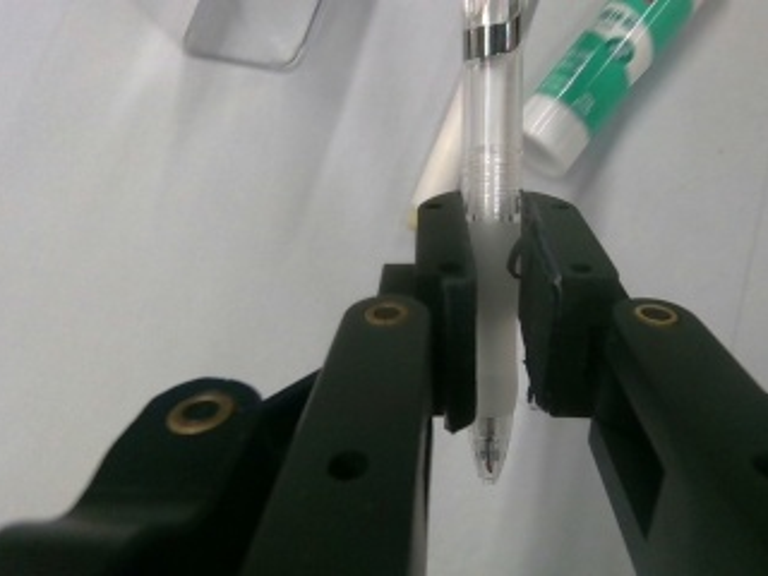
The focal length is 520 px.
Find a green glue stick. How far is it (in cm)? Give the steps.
Location: (582, 92)
Edge pixels: (572, 47), (627, 91)
Apparent size = sqrt((627 - 572)^2 + (91 - 47)^2) = 70 px
True size ≈ 2.2 cm
Depth = focal length * true size / apparent size = 520 * 2.2 / 70 = 16.3 cm
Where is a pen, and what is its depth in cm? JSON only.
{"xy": [493, 56], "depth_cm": 8.7}
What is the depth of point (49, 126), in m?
0.229
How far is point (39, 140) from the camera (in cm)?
22.8
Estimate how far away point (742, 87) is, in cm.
17.7
